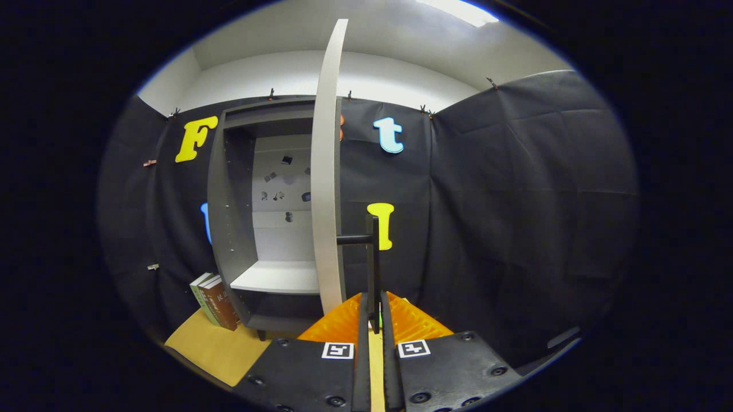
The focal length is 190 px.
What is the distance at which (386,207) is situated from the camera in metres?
1.100

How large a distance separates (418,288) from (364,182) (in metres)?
0.912

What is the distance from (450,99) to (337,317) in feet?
6.091

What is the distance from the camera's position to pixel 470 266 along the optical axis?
34.70 inches

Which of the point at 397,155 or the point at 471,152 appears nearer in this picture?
the point at 471,152

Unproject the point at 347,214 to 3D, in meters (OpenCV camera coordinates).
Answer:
(-0.129, 0.005, 1.030)

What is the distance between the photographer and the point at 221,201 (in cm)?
46.5

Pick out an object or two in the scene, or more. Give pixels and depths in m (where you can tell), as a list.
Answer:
- black bar handle [374, 257]
- grey cabinet [229, 199]: 0.518 m
- white shelf [278, 277]: 0.551 m

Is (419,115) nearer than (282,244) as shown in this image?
No

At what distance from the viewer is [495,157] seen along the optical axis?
0.700 m

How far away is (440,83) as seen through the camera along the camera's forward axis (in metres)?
1.259

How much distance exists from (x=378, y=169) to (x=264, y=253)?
2.621ft

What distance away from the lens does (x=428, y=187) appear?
45.63 inches

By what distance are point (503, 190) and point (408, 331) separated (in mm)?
855

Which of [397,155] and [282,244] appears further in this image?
[397,155]

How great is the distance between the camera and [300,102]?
44.6 centimetres

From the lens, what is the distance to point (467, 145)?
0.852m

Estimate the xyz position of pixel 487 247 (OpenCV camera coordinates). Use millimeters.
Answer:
(571, 191, 783)
